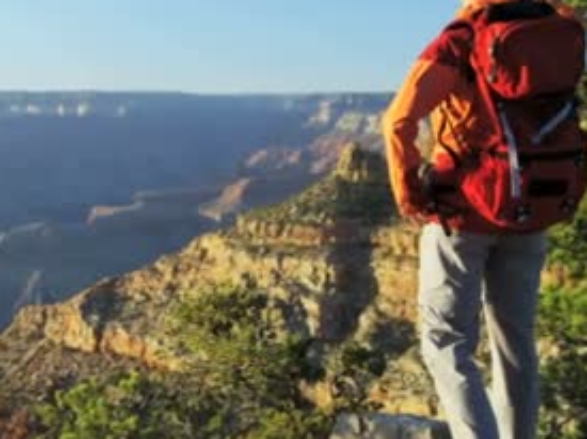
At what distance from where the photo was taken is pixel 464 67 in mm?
5157

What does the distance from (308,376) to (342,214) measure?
151 ft

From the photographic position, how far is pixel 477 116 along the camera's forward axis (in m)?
5.23

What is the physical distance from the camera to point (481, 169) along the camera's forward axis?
5.24 meters

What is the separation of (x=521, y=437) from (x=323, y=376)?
32.3 feet

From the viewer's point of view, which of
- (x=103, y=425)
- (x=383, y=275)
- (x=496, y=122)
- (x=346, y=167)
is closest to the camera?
(x=496, y=122)

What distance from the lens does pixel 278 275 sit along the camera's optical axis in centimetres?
5905

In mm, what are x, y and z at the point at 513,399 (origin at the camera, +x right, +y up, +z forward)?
(1377, -1137, 6209)

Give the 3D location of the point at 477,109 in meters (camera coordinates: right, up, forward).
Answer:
(0.98, 0.59, 5.22)

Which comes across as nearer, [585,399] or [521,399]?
[521,399]

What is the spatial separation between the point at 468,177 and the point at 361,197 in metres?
57.9

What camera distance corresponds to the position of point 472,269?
18.5 ft

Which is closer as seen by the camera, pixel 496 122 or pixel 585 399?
pixel 496 122

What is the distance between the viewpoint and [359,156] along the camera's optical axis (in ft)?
220

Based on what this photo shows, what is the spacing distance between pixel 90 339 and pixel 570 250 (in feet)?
171

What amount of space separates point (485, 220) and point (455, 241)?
0.22 metres

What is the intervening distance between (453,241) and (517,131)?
2.48 ft

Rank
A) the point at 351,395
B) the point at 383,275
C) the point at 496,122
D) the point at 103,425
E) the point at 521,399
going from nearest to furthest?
1. the point at 496,122
2. the point at 521,399
3. the point at 103,425
4. the point at 351,395
5. the point at 383,275

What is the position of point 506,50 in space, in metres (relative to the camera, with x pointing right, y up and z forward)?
(1.10, 0.88, 5.03)

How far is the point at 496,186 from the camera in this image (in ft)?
17.0

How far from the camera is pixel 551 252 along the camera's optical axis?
15449 millimetres

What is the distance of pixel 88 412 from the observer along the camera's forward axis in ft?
42.2

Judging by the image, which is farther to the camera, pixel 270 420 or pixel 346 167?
pixel 346 167
